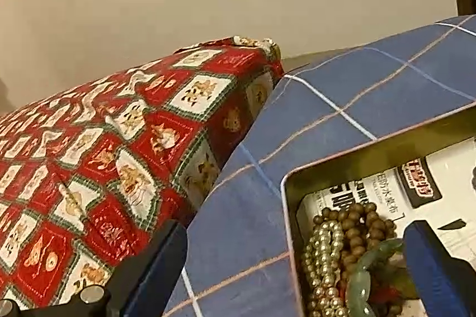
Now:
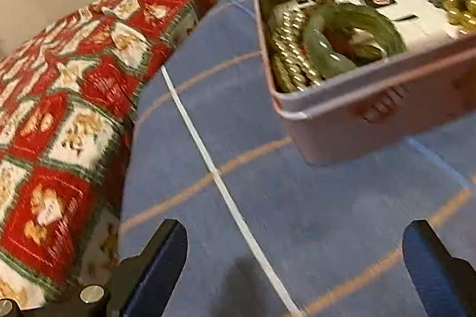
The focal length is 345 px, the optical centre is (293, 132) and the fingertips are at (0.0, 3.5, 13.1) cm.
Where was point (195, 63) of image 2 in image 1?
[215, 260]
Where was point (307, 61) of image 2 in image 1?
out of view
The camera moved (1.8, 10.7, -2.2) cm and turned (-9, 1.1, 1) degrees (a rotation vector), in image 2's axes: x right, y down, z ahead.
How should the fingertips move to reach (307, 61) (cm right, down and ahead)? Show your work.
Match in image 1: out of view, so can't triangulate
Estimated depth ~ 18.4 cm
Right of the camera = (x - centre x) * depth / focal length = (307 - 293) * 18.4 / 345 = 0.7 cm
Down from the camera = (y - centre y) * depth / focal length = (61 - 132) * 18.4 / 345 = -3.8 cm
Offset = (right, down, depth) - fingertips = (0.7, -3.8, 18.4) - (0.0, 3.5, 13.1) = (0.7, -7.3, 5.3) cm
Would closing now pinch that exact spot? no
